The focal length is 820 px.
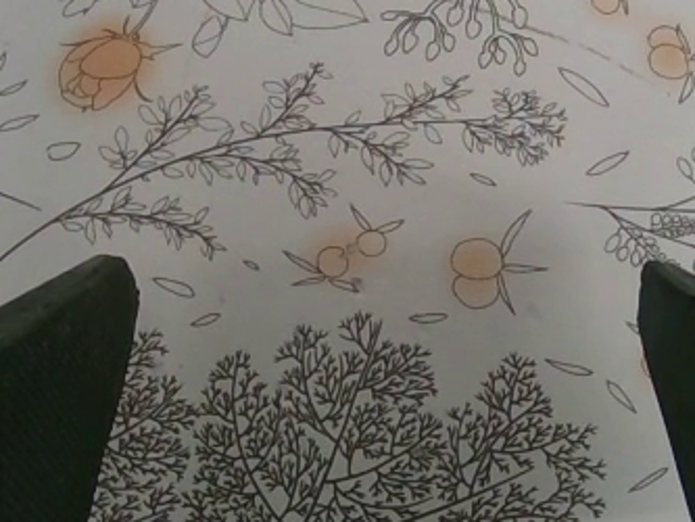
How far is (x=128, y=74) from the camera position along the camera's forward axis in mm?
181

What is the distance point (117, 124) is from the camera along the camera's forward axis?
179 mm

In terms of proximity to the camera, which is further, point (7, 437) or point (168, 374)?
point (168, 374)

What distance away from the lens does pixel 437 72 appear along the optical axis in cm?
18.2

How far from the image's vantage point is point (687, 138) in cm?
18.0

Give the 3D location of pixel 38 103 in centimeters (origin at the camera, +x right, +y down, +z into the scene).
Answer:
(-6.8, -3.5, 17.9)

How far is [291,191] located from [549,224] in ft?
0.186

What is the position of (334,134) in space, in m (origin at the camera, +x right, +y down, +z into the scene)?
(-0.003, -0.028, 0.179)

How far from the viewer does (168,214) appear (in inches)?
6.91

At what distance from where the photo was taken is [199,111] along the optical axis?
0.589 feet

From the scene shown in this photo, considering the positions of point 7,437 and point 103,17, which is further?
point 103,17

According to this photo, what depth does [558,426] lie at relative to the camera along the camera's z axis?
6.67 inches

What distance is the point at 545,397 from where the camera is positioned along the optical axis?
0.170 m

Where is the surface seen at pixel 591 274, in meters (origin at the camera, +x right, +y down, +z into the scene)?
(0.052, 0.003, 0.175)

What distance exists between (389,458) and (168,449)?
44 mm

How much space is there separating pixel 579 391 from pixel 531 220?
0.121 feet

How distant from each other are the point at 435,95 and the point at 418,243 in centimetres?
3.4

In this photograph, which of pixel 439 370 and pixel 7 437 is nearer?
pixel 7 437

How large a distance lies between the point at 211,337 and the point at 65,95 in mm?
63

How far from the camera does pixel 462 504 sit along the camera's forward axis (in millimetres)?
167
